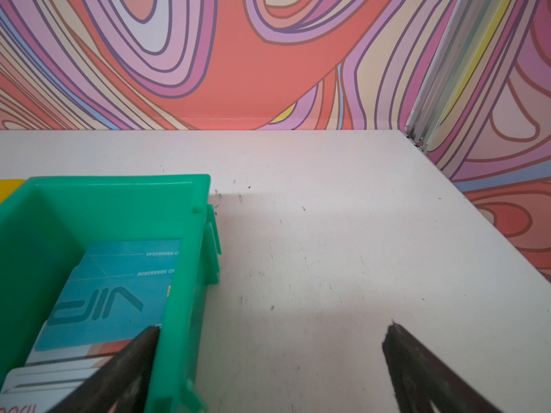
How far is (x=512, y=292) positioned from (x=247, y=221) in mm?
242

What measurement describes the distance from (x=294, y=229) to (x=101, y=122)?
396 mm

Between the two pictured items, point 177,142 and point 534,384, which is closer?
point 534,384

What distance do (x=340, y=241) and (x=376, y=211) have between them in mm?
65

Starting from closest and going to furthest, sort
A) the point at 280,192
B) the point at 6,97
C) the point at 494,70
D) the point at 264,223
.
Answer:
1. the point at 264,223
2. the point at 280,192
3. the point at 494,70
4. the point at 6,97

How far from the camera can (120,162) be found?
0.309 metres

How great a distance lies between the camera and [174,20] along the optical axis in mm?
326

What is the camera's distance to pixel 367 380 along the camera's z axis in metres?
0.150

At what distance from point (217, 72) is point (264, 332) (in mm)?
358

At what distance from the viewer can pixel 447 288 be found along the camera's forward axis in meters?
0.198

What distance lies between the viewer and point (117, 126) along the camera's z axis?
407 millimetres

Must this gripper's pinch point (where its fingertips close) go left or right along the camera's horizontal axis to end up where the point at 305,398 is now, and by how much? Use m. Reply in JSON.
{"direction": "right", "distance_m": 0.020}

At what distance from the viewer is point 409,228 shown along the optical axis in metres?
0.245

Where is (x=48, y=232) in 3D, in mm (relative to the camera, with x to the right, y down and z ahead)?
(-165, 18, 167)

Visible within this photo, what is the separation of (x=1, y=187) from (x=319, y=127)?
407 millimetres

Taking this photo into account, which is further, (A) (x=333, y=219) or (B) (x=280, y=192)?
(B) (x=280, y=192)

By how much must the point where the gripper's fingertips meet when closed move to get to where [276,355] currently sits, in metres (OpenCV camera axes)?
(0.002, 0.044, 0.063)

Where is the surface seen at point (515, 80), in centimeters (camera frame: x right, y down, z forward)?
(29.7, -14.6, 28.7)

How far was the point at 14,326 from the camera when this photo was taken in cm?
13.6

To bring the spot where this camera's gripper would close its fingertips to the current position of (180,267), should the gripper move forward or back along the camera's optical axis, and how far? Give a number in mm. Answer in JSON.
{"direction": "forward", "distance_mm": 23}

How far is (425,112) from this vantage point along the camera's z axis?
406 mm

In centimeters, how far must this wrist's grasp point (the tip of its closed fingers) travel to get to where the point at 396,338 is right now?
4.8

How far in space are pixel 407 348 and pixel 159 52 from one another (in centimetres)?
43.5

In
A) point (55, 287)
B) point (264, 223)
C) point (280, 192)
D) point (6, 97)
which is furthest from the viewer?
point (6, 97)

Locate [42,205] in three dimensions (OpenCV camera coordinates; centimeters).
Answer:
(-16.7, -0.1, 16.5)

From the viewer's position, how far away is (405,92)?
0.403m

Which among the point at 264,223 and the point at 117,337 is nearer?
the point at 117,337
